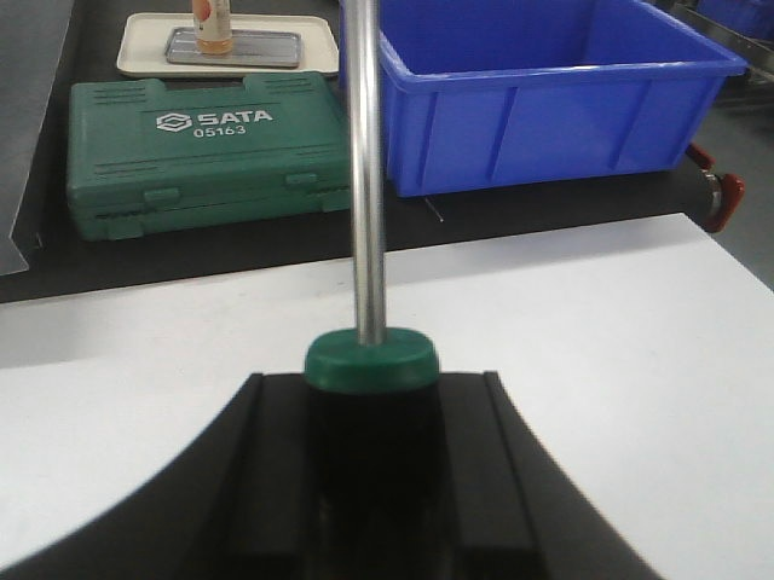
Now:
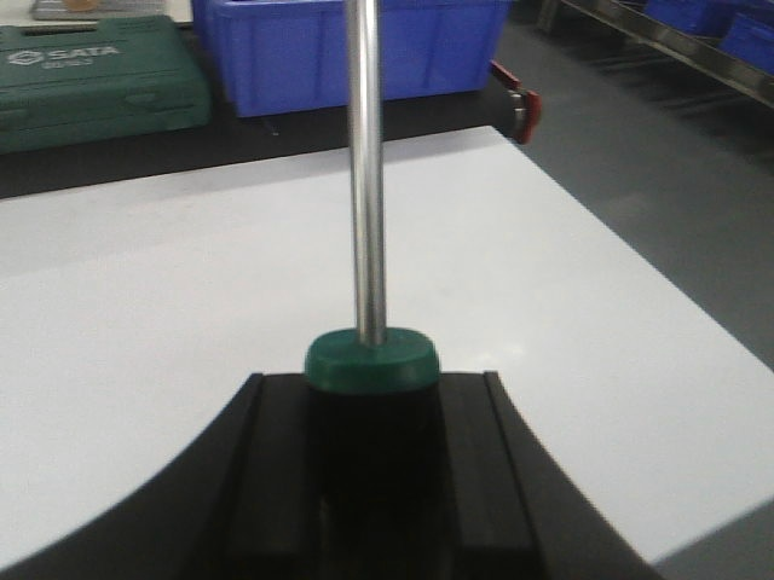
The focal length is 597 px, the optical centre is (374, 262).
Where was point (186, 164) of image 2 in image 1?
[340, 251]
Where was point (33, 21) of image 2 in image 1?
[167, 65]
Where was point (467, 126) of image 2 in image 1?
[657, 213]
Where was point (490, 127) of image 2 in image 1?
[682, 214]
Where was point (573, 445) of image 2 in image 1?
out of view
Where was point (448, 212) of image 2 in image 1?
[654, 334]
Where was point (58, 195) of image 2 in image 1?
[202, 284]
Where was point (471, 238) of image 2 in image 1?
[691, 376]
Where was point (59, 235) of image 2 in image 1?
[206, 340]
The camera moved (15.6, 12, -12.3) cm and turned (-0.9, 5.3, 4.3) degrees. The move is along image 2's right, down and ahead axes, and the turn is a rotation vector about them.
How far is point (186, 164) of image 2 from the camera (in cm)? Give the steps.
In image 1: (340, 251)
Lens distortion: small
Corrected for the turn = (340, 251) rotated by (0.9, -5.3, -4.3) degrees = (283, 246)
Shift in x = 283 - 186 = 97 px
Pixels from centre = 283 - 374 = -91 px
Depth = (focal length · move right - pixels from centre · move ahead) / shift = (597 · 15.6 - (-91) · (-12.3)) / 97 = (9313.2 - 1119.3) / 97 = 8193.9 / 97 = 84.5 cm
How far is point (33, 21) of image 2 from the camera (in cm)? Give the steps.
In image 1: (167, 65)
Lens distortion: small
Corrected for the turn = (167, 65) rotated by (0.9, -5.3, -4.3) degrees = (86, 66)
Shift in x = 86 - 33 = 53 px
Pixels from centre = 86 - 374 = -288 px
Depth = (focal length · move right - pixels from centre · move ahead) / shift = (597 · 15.6 - (-288) · (-12.3)) / 53 = (9313.2 - 3542.4) / 53 = 5770.8 / 53 = 108.9 cm
